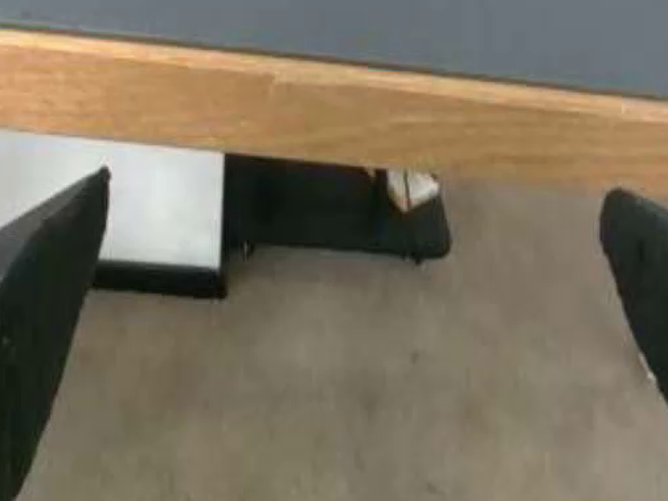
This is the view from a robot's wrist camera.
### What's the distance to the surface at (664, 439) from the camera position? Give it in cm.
111.3 centimeters

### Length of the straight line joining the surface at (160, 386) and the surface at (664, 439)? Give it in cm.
83.3 centimeters

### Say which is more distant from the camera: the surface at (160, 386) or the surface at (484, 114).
the surface at (160, 386)

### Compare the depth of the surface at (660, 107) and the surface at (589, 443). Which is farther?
the surface at (589, 443)

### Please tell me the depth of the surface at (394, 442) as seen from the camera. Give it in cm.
101.8 centimeters

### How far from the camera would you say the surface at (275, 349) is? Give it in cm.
108.8 centimeters

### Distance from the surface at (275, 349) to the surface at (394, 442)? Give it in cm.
22.6 centimeters

